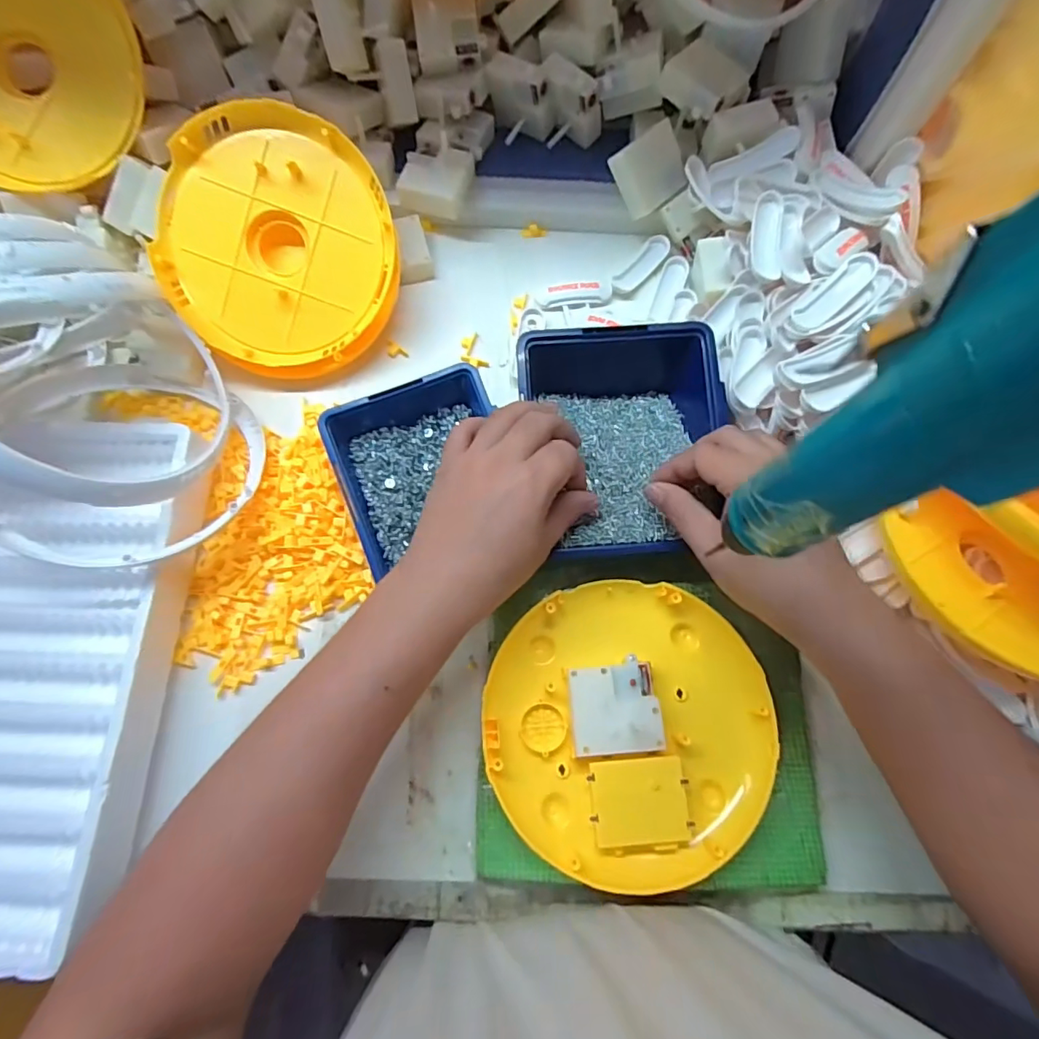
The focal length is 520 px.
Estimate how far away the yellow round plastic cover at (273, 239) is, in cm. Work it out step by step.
Edge pixels: (273, 98), (273, 379)
Real span ~ 22.5 cm
Span in pixels = 379 - 98 = 281 px
Distance = focal length * real span / span in pixels = 520 * 22.5 / 281 = 41.6 cm
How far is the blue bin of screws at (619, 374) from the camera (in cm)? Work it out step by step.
Edge pixels: (518, 393), (722, 381)
Real span ~ 15.3 cm
Span in pixels = sqrt((722 - 518)**2 + (393 - 381)**2) = 204 px
Distance = focal length * real span / span in pixels = 520 * 15.3 / 204 = 39.0 cm
